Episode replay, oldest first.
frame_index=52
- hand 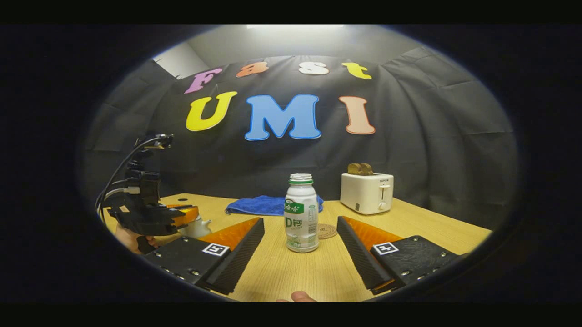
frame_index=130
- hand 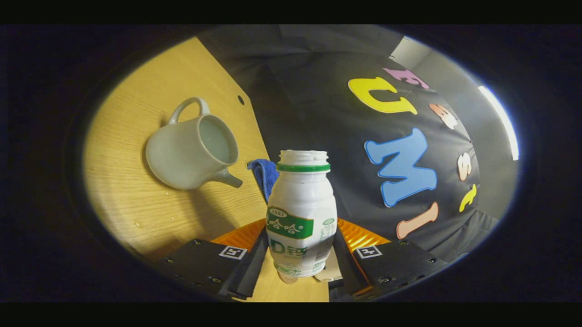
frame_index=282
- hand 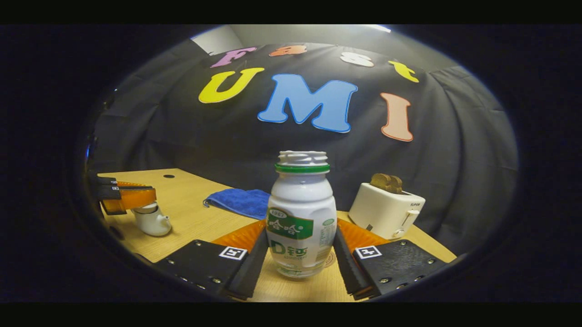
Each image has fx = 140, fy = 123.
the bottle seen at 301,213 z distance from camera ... 91 millimeters
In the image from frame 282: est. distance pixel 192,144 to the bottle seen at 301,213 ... 713 millimeters
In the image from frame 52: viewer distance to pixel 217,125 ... 616 millimeters
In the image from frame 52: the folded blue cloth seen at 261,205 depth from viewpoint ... 500 millimeters
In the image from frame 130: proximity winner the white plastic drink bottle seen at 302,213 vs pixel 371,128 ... The white plastic drink bottle seen at 302,213
